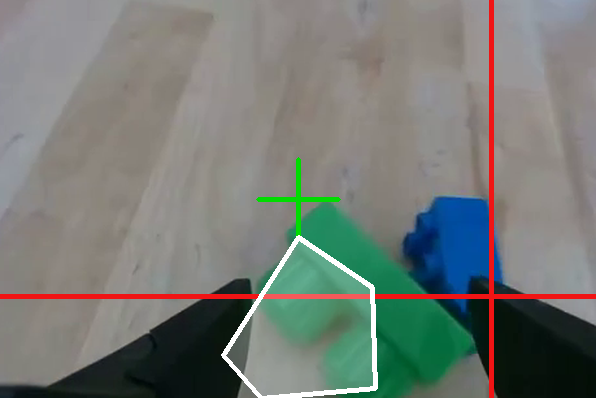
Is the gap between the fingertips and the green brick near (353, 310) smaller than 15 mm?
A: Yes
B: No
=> B: No
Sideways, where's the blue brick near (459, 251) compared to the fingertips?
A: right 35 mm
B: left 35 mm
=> A: right 35 mm
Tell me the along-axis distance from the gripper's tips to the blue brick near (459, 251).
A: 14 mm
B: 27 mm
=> B: 27 mm
